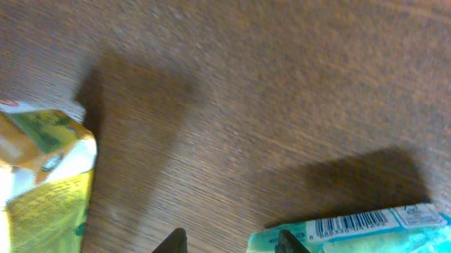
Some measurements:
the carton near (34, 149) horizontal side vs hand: Left
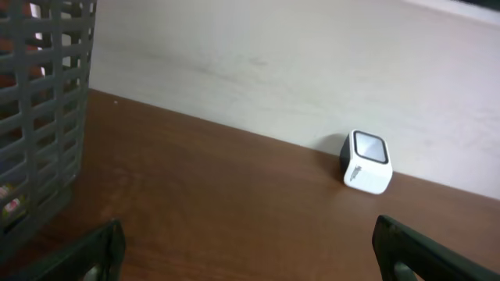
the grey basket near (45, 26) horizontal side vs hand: Left
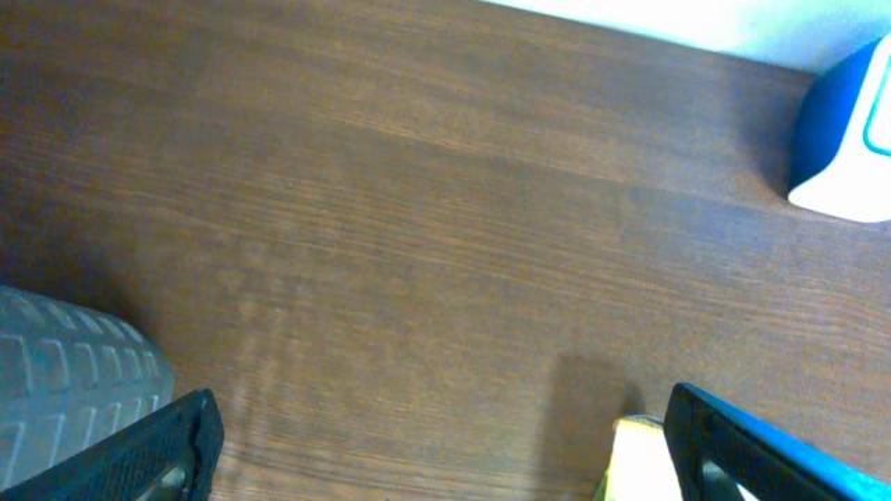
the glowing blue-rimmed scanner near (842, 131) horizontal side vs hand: Right
